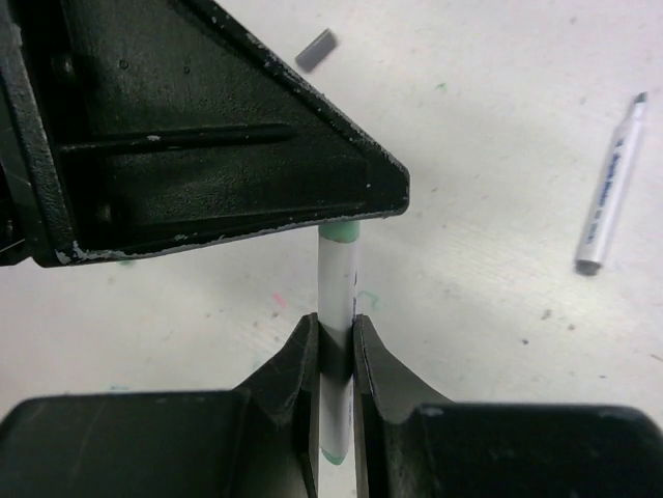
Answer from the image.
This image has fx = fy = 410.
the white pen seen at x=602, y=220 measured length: 0.112 meters
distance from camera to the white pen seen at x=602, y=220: 0.233 meters
